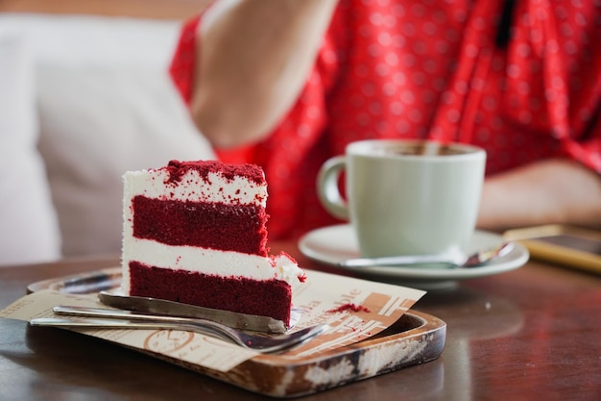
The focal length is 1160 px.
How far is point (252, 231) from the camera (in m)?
0.638
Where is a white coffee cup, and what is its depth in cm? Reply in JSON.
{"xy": [405, 195], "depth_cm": 76.9}
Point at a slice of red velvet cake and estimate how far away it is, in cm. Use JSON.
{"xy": [204, 239], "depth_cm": 65.2}
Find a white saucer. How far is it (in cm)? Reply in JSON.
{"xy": [412, 276], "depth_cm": 73.3}
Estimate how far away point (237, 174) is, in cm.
63.7
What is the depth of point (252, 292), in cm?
64.2
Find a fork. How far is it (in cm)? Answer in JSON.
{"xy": [176, 323], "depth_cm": 59.4}
